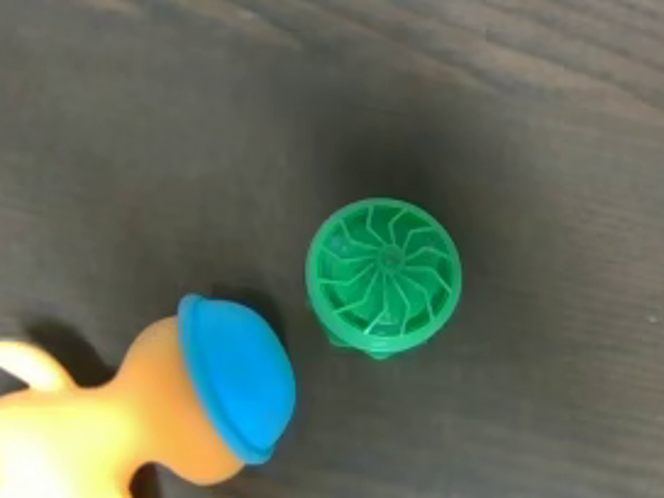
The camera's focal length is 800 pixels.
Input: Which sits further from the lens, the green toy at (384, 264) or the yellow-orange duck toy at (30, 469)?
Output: green toy
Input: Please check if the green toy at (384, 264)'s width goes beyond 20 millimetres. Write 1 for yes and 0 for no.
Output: 1
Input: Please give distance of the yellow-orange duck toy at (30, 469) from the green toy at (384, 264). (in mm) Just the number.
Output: 120
